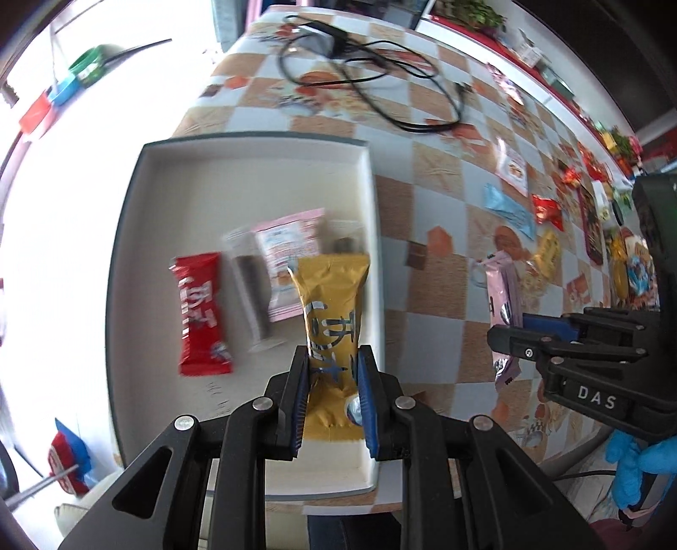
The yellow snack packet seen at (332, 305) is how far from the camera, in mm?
108 millimetres
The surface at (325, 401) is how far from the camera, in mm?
109 millimetres
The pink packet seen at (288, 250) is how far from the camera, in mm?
185 millimetres
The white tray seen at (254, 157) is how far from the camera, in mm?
211 millimetres
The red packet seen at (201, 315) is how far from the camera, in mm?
166 millimetres
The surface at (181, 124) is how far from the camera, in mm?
206 millimetres
